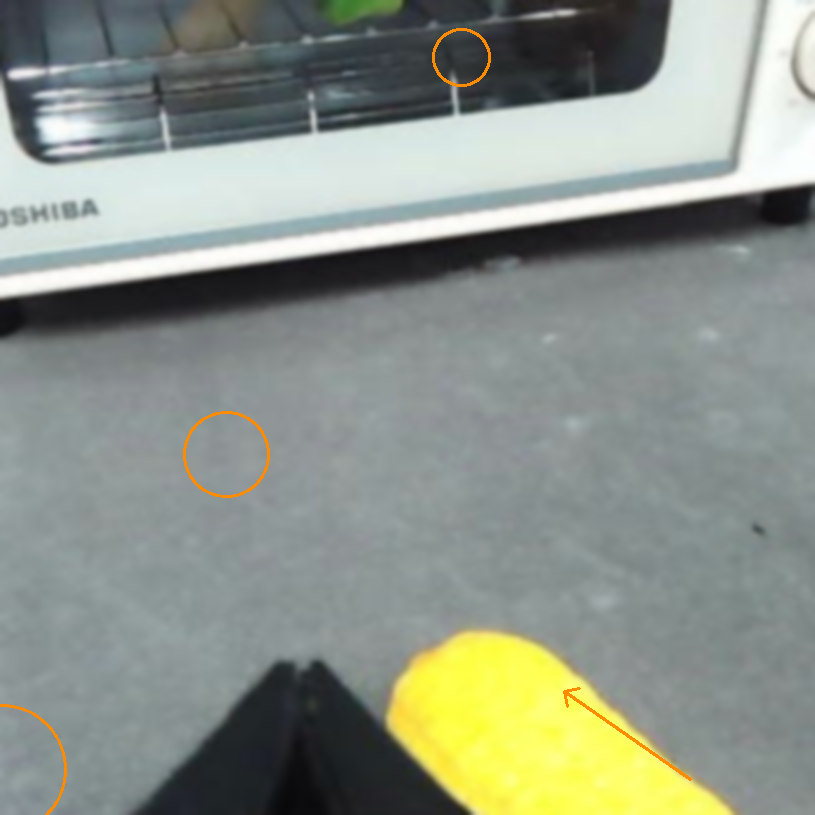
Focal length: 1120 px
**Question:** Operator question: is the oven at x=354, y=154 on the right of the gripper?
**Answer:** yes

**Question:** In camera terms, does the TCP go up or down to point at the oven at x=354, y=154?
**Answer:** up

